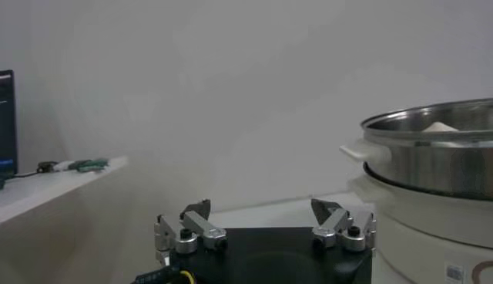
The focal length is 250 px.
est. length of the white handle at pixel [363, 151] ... 74 millimetres
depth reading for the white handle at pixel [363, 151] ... 344 millimetres
